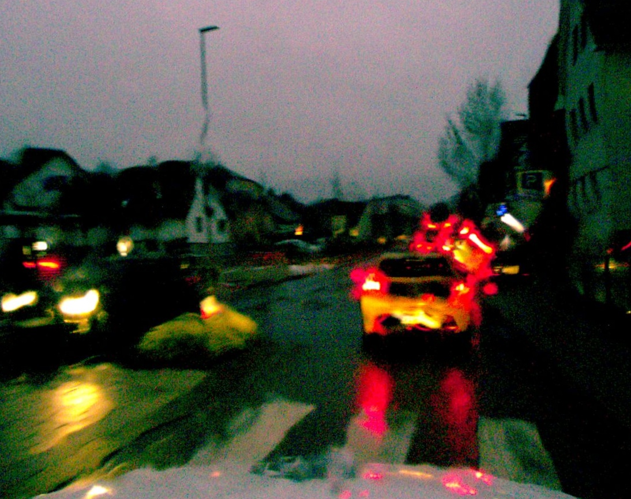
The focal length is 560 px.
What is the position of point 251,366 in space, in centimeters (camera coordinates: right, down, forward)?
(-83, 145, 696)

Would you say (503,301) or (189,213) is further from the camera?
(189,213)

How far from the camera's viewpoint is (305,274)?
25.3m

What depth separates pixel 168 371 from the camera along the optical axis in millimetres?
6483

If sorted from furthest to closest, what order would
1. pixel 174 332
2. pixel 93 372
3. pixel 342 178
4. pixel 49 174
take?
pixel 342 178 > pixel 49 174 > pixel 174 332 > pixel 93 372

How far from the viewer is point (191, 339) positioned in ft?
25.6

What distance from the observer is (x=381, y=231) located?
78525mm

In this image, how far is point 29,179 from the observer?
32.3 m

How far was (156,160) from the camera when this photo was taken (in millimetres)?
52169

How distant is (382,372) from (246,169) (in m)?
3.56

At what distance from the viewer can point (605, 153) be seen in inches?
682

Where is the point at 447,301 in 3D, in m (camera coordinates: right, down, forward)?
(1.93, 0.77, 8.43)

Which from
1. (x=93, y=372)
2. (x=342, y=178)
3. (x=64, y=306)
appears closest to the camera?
(x=93, y=372)

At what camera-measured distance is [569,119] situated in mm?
23844

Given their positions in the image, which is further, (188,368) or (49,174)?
(49,174)

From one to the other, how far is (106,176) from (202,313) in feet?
162

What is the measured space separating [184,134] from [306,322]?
4569 millimetres

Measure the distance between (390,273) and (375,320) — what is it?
0.75 meters

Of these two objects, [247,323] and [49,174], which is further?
[49,174]

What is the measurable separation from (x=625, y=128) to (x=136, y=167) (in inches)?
1773

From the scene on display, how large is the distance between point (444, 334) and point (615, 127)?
12.0 metres

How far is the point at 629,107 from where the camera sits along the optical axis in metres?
16.8

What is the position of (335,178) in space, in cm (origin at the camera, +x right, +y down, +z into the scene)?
(136, -529, 4262)
